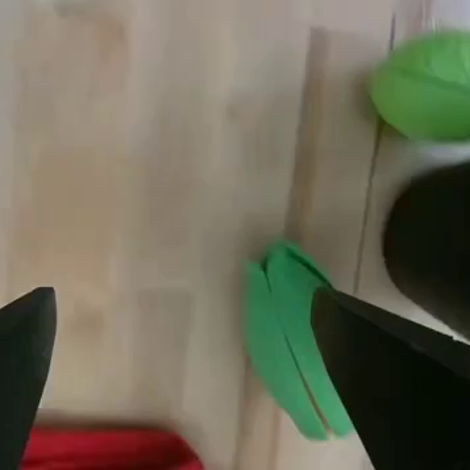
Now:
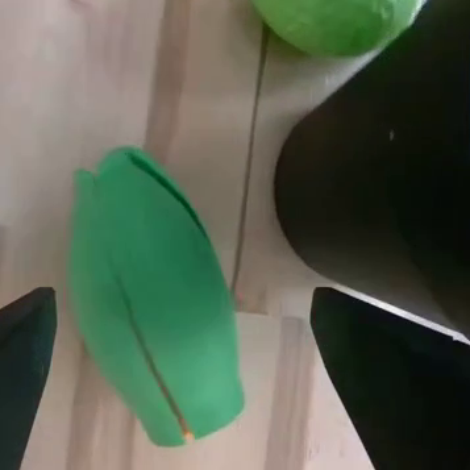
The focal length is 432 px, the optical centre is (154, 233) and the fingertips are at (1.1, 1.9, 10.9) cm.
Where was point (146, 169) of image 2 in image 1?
[300, 260]
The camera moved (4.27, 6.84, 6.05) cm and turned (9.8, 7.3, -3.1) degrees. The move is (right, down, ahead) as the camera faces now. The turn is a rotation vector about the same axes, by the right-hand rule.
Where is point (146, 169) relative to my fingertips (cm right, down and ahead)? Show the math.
Same point in image 1: (300, 260)
Lens distortion: small
Without the rotation = (300, 260) rotated by (-9.8, -7.3, 3.1) degrees = (240, 340)
Disparity in y = 340 − 169 = 171 px
Pixels from centre = 340 − 233 = 107 px
Depth = (focal length × move down − pixels from centre × move ahead) ÷ disparity = (432 × 6.84 − 107 × 6.05) ÷ 171 = (2954.88 − 647.35) ÷ 171 = 2307.53 ÷ 171 = 13.5 cm
Right of the camera = (x − centre x) × depth ÷ focal length = (146 − 154) × 13.5 ÷ 432 = -0.2 cm
Down from the camera = (y − centre y) × depth ÷ focal length = (169 − 233) × 13.5 ÷ 432 = -2.0 cm
From the fingertips = (right, down, depth) − fingertips = (-0.2, -2.0, 13.5) − (1.1, 1.9, 10.9) = (-1.3, -3.9, 2.6) cm
Would the fingertips close on that exact spot? no
